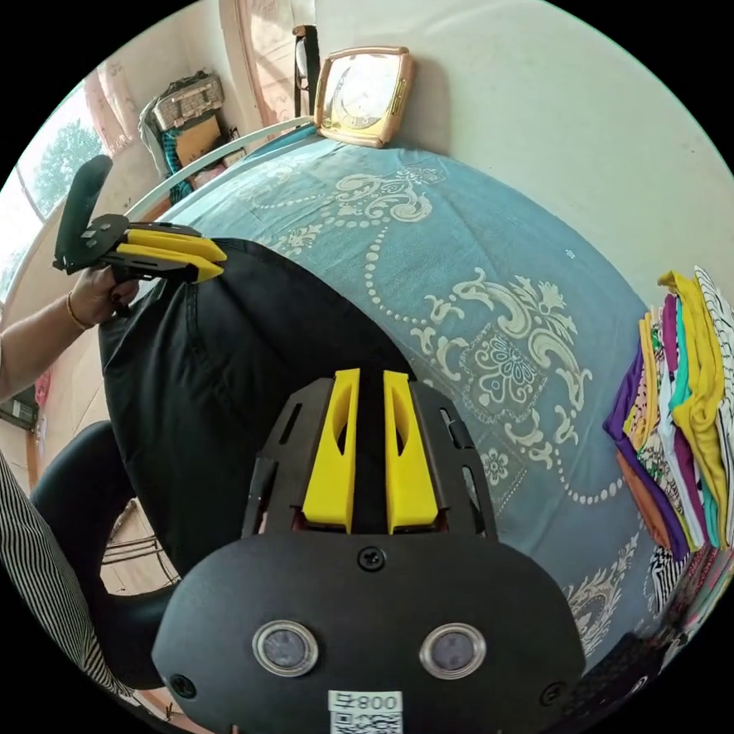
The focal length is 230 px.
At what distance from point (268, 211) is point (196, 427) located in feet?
1.787

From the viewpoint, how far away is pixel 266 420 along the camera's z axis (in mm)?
295

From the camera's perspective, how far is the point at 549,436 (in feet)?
0.896

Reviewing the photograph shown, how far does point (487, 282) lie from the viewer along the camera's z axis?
0.379 metres

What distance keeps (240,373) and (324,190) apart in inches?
21.19

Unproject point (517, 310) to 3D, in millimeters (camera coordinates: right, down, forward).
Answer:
(266, -104, 353)

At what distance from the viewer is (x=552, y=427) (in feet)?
0.910

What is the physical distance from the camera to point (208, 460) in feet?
0.896

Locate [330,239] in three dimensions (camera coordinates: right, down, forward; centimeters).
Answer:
(-7.7, -26.4, 43.9)

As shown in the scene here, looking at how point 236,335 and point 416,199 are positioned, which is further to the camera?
point 416,199

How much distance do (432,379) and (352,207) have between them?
45.4 centimetres

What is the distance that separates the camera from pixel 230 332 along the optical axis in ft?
1.139

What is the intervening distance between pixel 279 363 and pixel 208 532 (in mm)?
274

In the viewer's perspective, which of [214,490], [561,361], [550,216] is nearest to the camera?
[214,490]

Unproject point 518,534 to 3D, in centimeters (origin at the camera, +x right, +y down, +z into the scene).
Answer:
(20.5, 22.5, 22.0)

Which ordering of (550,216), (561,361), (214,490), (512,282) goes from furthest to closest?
(550,216) → (512,282) → (561,361) → (214,490)

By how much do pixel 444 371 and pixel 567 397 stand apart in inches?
8.92

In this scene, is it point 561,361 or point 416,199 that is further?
point 416,199

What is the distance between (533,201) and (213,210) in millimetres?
993

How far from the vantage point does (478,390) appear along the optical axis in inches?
12.06

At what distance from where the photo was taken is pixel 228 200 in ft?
1.837

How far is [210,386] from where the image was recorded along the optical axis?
31.5cm

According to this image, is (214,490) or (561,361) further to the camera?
(561,361)
